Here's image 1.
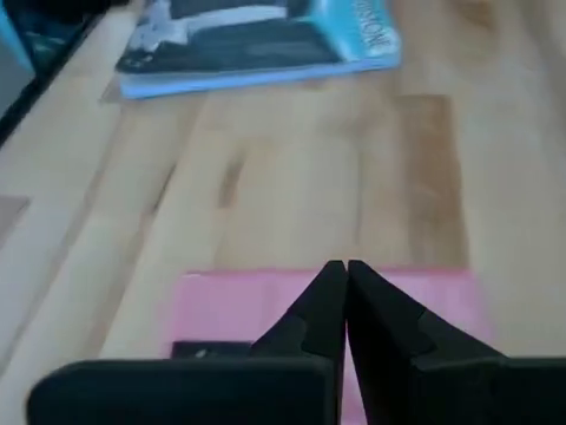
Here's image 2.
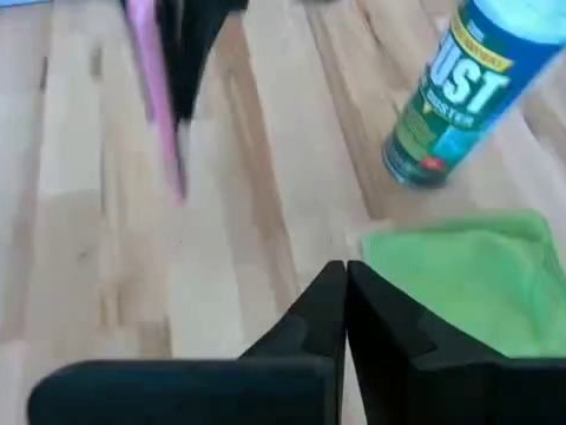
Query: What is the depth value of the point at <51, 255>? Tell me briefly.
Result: About 280 mm.
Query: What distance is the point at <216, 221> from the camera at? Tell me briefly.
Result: Depth: 301 mm.
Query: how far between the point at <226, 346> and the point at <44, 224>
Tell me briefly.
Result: Around 162 mm.
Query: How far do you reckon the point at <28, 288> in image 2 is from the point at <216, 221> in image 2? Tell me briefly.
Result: Approximately 132 mm.
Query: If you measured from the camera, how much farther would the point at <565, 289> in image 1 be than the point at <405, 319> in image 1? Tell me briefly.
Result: Close to 106 mm.
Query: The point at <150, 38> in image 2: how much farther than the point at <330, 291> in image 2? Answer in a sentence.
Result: The gap is 94 mm.
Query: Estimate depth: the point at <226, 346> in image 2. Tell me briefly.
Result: 260 mm, roughly.
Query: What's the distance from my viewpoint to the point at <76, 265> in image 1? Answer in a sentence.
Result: It's about 222 mm away.
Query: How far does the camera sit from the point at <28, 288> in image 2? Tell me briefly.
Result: 269 mm.
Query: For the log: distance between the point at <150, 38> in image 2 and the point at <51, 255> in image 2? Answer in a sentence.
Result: They're about 183 mm apart.
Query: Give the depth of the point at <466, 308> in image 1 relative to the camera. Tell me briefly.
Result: Depth: 177 mm.
